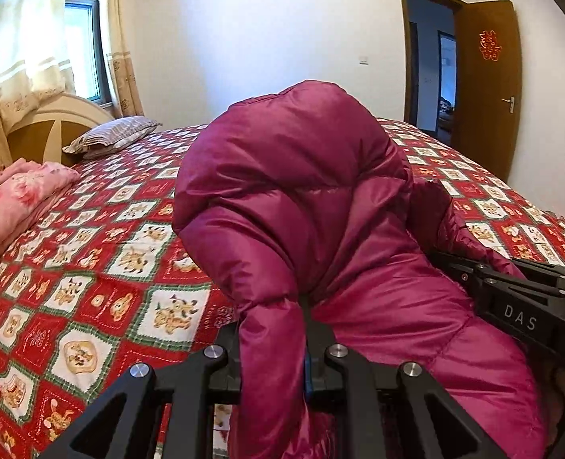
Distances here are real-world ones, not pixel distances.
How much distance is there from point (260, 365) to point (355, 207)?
0.10 metres

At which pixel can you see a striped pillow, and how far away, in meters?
[115, 136], 1.032 meters

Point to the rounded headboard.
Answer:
(43, 132)

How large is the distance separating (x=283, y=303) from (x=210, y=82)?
2.35 meters

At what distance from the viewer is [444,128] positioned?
3535 millimetres

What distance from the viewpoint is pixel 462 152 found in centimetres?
216.4

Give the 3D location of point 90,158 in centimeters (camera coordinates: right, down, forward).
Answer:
(-108.0, -41.9, 104.4)

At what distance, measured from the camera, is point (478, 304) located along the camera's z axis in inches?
3.92

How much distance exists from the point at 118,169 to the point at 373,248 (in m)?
0.93

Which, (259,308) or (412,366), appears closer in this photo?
(412,366)

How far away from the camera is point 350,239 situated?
12.8 cm

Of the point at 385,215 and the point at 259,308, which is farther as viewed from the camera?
the point at 385,215

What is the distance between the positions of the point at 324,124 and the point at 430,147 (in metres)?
0.85

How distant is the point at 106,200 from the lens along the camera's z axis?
521 mm

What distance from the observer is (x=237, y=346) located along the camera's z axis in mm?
77

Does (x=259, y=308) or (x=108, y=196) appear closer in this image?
(x=259, y=308)

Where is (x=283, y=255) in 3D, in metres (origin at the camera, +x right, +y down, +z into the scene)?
(0.001, 0.011, 0.107)

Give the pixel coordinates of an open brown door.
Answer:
(486, 84)

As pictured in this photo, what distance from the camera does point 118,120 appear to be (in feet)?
3.77

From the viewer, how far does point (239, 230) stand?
0.342ft

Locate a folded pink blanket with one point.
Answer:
[11,212]
